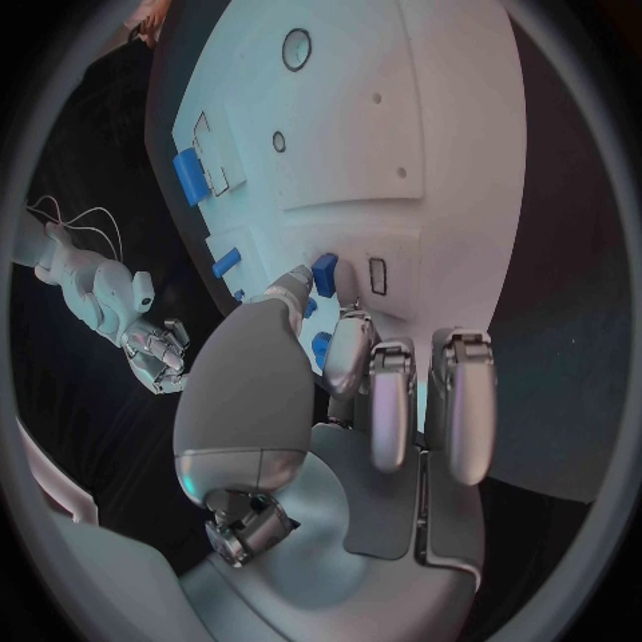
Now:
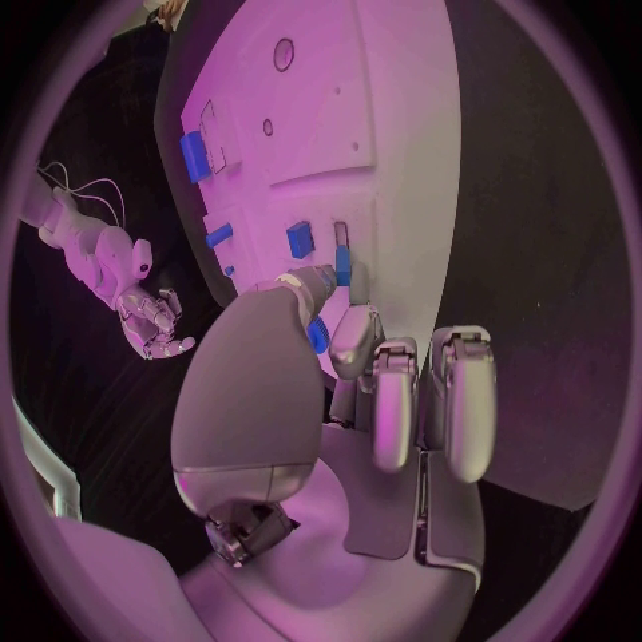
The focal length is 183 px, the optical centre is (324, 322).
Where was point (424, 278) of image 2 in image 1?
[468, 319]
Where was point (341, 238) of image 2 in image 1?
[377, 276]
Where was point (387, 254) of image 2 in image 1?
[429, 294]
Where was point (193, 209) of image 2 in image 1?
[195, 234]
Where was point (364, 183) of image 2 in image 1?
[407, 215]
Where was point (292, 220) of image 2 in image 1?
[314, 250]
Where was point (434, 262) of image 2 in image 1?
[480, 305]
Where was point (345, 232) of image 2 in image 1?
[383, 269]
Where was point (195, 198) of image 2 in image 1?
[196, 222]
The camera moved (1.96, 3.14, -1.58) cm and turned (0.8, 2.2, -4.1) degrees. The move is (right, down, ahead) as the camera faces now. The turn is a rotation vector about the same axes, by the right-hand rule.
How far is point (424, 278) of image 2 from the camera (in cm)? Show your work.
Same point in image 1: (468, 319)
Lens distortion: too large to triangulate
Estimated depth ≈ 11.6 cm
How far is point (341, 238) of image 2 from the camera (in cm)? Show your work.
Same point in image 1: (377, 276)
Lens distortion: too large to triangulate
Estimated depth ≈ 13.5 cm
